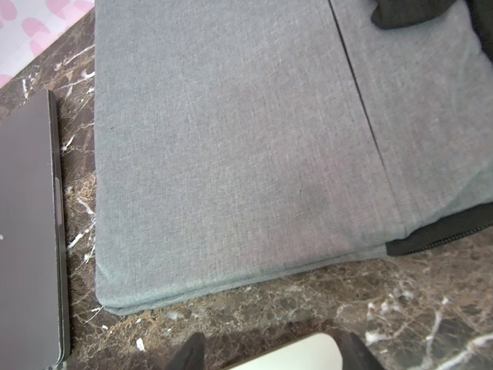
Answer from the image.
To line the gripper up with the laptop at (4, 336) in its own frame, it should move 27.8 cm to the left and 12.9 cm down.
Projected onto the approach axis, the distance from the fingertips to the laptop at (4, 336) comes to 9.9 cm.
